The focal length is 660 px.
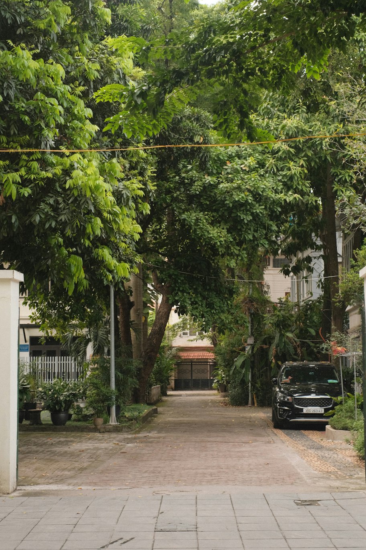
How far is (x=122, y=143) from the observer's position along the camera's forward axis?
50.2 feet

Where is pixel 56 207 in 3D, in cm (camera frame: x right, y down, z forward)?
(-223, -119, 1169)

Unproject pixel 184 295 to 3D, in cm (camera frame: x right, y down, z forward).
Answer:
(3, 59, 1916)

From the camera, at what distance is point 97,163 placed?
39.2 ft

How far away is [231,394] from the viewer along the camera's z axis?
96.2 ft

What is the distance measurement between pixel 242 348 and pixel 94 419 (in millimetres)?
13150

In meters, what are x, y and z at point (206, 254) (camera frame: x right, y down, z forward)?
(0.70, -0.61, 19.49)

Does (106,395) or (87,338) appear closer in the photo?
(106,395)

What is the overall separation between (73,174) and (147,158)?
17.7ft

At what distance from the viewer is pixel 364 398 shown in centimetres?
833

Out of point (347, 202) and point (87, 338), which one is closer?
point (347, 202)

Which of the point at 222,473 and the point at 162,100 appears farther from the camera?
the point at 222,473

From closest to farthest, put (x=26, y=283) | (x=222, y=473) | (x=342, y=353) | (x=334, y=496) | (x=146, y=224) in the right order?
(x=334, y=496), (x=222, y=473), (x=26, y=283), (x=342, y=353), (x=146, y=224)

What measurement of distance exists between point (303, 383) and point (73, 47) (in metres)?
10.3

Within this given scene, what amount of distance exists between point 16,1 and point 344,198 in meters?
7.42

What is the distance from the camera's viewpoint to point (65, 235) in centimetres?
1194

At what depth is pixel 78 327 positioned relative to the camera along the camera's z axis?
20.1m

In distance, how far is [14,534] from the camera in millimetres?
6061

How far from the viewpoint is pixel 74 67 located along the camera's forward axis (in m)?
12.9

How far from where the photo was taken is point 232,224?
1863cm

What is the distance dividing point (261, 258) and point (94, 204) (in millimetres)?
16660

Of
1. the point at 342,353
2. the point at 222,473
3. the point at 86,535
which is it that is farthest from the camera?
the point at 342,353

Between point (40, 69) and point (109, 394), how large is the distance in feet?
29.5
